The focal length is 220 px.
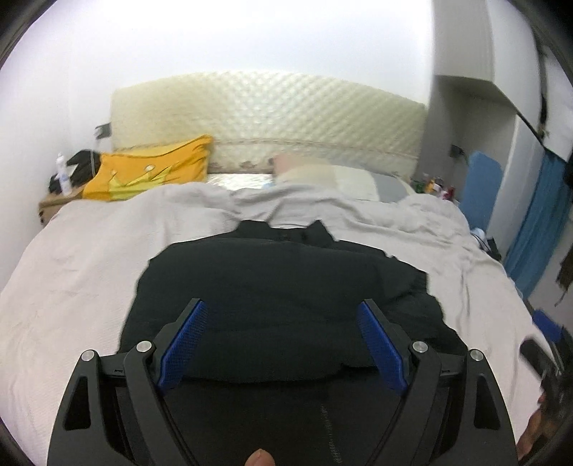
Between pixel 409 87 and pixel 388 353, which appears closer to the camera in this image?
pixel 388 353

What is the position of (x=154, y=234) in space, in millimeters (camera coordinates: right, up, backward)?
(-306, 13, -470)

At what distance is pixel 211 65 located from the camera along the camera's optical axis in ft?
2.579

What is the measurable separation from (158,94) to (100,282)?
36.17 inches

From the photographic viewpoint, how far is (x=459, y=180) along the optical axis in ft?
3.549

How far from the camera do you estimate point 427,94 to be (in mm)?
873

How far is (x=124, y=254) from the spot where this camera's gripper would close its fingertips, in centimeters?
46.3

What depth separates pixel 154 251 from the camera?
0.438 meters

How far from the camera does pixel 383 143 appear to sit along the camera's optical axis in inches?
39.40

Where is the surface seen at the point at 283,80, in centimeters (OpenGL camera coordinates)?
(0.9, 74.0, -83.4)

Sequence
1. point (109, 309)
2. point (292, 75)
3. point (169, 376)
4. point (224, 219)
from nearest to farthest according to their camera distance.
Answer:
point (169, 376)
point (109, 309)
point (224, 219)
point (292, 75)

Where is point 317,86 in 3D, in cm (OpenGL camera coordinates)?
(16.8, 71.9, -85.1)

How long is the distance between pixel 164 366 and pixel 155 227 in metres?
0.509

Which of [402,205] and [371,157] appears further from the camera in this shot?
[371,157]

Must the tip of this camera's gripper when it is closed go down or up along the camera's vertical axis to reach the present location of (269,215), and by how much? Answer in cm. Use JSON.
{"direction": "up", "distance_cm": 9.9}

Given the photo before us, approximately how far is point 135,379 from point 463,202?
118.8cm

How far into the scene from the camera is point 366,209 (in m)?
0.650

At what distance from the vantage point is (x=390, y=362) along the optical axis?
71 mm

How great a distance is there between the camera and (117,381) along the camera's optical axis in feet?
0.172

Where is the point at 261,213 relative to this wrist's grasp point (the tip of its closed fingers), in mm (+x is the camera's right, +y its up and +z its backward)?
(-54, 106, -458)

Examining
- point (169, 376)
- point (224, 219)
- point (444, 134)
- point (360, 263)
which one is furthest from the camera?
point (444, 134)

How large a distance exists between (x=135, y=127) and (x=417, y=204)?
1349mm

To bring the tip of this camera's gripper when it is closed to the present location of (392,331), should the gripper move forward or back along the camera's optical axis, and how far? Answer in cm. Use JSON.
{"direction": "back", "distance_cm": 4.7}

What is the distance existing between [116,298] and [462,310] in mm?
769

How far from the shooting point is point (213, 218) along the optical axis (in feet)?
1.737

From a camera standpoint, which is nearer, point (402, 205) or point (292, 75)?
point (402, 205)

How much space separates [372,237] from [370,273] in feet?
1.191
